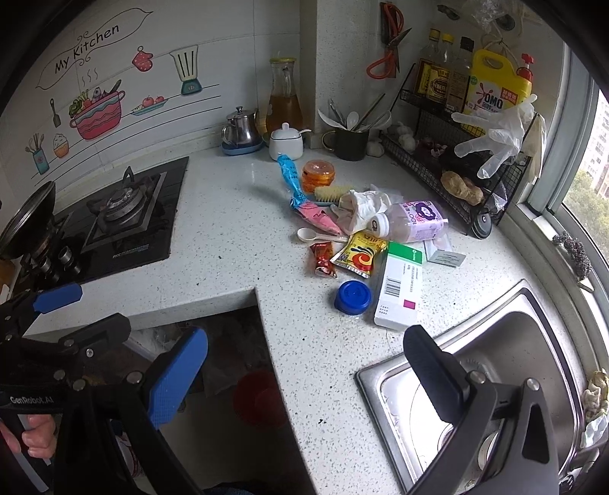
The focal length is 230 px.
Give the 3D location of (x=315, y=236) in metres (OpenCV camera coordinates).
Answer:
(0.013, -0.034, 0.340)

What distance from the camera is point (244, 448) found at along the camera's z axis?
69.3cm

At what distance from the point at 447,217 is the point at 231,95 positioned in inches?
24.23

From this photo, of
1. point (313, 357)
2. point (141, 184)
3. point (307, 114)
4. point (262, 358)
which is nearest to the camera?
point (313, 357)

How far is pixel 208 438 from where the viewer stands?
69.6cm

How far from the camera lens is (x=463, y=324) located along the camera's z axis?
0.25 m

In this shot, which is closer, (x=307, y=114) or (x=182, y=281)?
(x=182, y=281)

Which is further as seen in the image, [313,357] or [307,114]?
[307,114]

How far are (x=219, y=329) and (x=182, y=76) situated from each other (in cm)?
67.6

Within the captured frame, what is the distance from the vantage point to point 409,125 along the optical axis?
537 mm

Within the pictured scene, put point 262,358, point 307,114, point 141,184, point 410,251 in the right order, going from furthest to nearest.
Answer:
point 262,358 → point 307,114 → point 141,184 → point 410,251

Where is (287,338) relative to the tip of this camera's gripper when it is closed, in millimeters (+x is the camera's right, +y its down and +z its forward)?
(-22, 50, 117)

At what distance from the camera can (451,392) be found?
6.1cm

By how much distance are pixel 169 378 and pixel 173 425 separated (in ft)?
3.48

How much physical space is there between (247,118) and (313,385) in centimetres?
57.6

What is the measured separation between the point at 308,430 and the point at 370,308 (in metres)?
0.16

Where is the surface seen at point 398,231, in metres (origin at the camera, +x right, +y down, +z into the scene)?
(0.134, -0.041, 0.322)

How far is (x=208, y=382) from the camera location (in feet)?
2.35

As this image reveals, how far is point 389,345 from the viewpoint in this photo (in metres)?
0.24

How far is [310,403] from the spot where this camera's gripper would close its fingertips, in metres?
0.13

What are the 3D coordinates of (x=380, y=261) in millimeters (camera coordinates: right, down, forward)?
(104, 3, 318)

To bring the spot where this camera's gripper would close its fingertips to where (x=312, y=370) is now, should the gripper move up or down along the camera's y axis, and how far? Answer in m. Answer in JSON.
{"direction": "down", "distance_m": 0.077}

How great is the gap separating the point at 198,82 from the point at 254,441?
124.1 cm

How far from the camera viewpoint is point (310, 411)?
0.20 m

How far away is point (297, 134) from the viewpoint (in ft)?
1.56

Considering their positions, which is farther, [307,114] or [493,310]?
[307,114]

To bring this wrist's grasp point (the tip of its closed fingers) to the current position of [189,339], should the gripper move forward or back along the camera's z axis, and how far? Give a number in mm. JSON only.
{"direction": "back", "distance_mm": 39}
